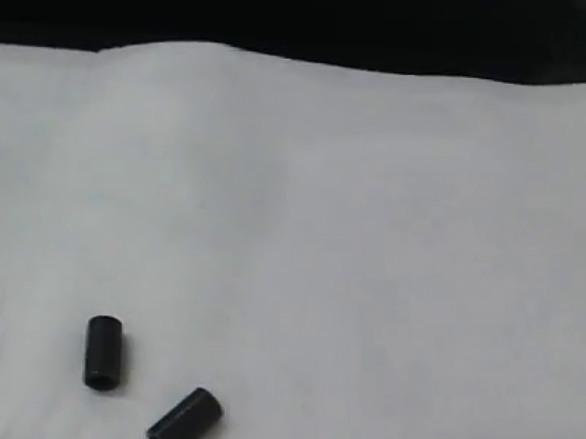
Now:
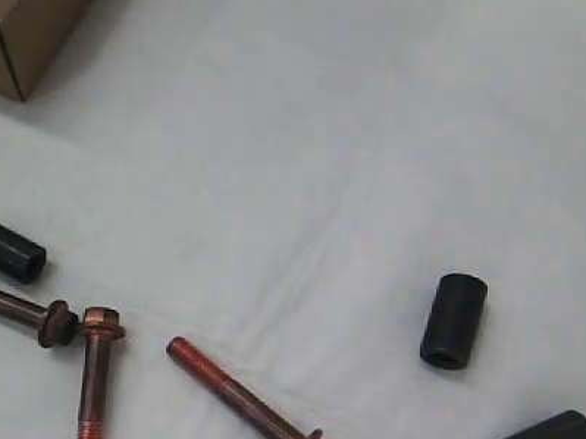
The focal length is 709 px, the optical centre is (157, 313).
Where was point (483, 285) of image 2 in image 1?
[117, 321]
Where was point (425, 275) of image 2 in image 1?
[80, 327]
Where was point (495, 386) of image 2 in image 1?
[147, 391]
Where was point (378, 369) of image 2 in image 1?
[59, 405]
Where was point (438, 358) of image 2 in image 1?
[99, 382]
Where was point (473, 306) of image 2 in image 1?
[113, 337]
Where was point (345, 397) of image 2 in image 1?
[38, 433]
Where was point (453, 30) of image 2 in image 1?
[64, 158]
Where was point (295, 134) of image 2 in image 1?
out of view
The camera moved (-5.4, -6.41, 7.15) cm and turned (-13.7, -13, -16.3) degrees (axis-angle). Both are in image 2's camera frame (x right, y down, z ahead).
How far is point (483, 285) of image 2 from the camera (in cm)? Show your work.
Match in image 1: (117, 321)
Lens distortion: small
Corrected for the turn = (117, 321) rotated by (13.7, 13, 16.3) degrees = (303, 161)
Shift in x = 303 − 483 = -180 px
Pixels from centre = 303 − 157 = 146 px
Depth = (focal length × move right − pixels from centre × move ahead) ÷ shift = (709 × (-5.4) − 146 × 7.15) ÷ (-180) = (-3828.6 − 1043.9) ÷ (-180) = -4872.5 ÷ (-180) = 27.1 cm
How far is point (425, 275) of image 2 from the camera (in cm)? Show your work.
Match in image 1: (80, 327)
Lens distortion: small
Corrected for the turn = (80, 327) rotated by (13.7, 13, 16.3) degrees = (264, 157)
Shift in x = 264 − 425 = -161 px
Pixels from centre = 264 − 157 = 107 px
Depth = (focal length × move right − pixels from centre × move ahead) ÷ shift = (709 × (-5.4) − 107 × 7.15) ÷ (-161) = (-3828.6 − 765.05) ÷ (-161) = -4593.65 ÷ (-161) = 28.5 cm
